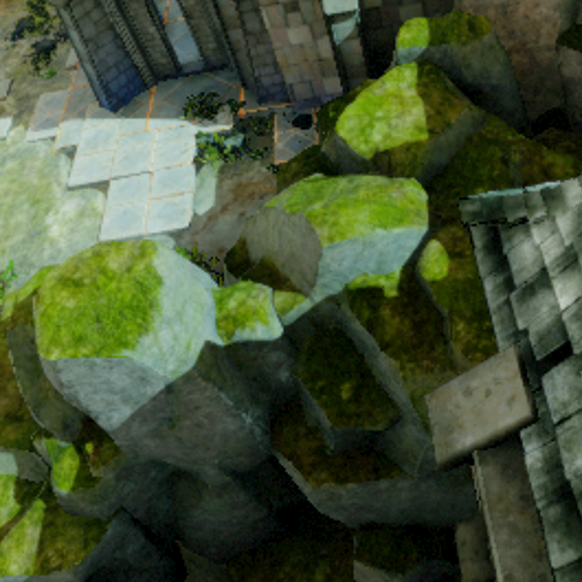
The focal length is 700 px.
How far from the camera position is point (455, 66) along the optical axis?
13392 millimetres

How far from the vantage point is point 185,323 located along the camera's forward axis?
1127 cm

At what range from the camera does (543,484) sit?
5.53 meters

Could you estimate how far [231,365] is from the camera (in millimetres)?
11961

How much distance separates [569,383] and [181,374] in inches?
271

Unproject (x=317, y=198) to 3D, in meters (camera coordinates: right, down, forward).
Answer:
(0.54, -1.68, 12.48)

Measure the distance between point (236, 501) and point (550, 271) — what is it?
9.45 metres

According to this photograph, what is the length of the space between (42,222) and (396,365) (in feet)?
40.8

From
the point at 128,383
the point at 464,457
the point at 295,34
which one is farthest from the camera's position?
the point at 295,34

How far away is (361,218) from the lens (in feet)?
37.6

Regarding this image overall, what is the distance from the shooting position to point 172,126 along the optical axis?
20581 mm

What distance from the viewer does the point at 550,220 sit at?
6.09 metres

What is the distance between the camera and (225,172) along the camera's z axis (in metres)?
19.3

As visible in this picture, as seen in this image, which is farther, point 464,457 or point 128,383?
point 128,383

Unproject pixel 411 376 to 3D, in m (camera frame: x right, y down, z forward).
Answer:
(1.92, 1.26, 10.87)

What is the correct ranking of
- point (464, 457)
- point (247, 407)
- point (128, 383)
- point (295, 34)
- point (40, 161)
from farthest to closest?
1. point (40, 161)
2. point (295, 34)
3. point (247, 407)
4. point (128, 383)
5. point (464, 457)

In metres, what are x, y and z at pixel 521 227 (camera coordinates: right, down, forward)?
(2.23, -0.61, 6.44)

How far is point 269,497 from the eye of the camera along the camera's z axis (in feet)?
48.2

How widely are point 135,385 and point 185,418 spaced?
1127 mm

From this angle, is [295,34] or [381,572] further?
[295,34]

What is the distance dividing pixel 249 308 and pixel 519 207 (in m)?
6.18

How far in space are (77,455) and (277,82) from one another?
439 inches

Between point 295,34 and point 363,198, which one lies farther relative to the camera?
point 295,34
